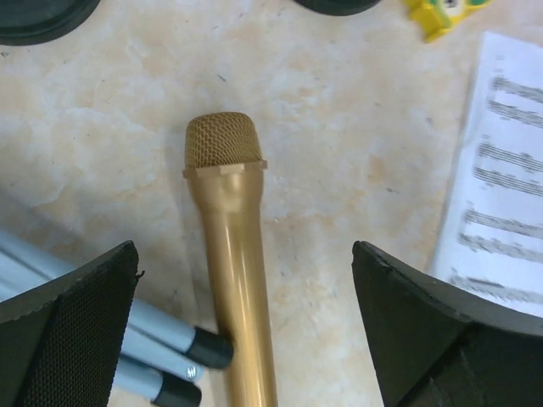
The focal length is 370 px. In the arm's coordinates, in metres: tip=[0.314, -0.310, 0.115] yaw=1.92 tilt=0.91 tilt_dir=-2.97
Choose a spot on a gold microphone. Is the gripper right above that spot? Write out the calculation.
Gold microphone: pixel (225, 165)
Going straight down, the gripper lands at: (221, 239)
Error right in the image ≈ 0.000 m
Error up in the image ≈ 0.040 m
Image right, in the arm's axes = (cos(yaw), sin(yaw)) = (cos(1.92), sin(1.92)) = (-0.342, 0.940)
Image up, in the arm's axes = (-sin(yaw), cos(yaw)) = (-0.940, -0.342)
Move = error right · image right + error up · image up = 0.000 · (-0.342, 0.940) + 0.040 · (-0.940, -0.342) = (-0.038, -0.014) m
Target = tip + move = (0.314, -0.310) + (-0.038, -0.014) = (0.276, -0.324) m
Length of the move = √((-0.038)² + (-0.014)²) = 0.040 m
Lined up (within 0.02 m)? 0.040 ≥ 0.02, so no
